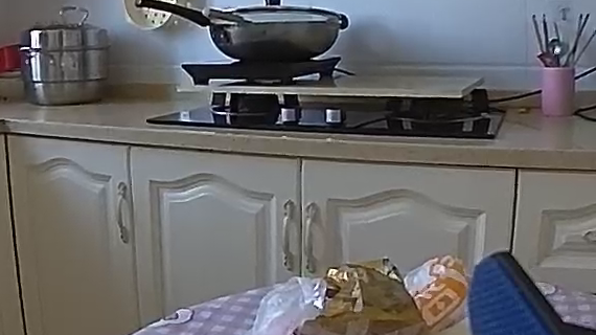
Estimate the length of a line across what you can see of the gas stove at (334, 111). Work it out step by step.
Actual size ≈ 75.6 cm
Edges: (182, 110), (500, 114)
Apparent size = √((500 - 182)² + (114 - 110)²) = 318 px
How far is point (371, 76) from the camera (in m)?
1.58
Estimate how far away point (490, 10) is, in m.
1.51
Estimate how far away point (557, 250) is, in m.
0.96
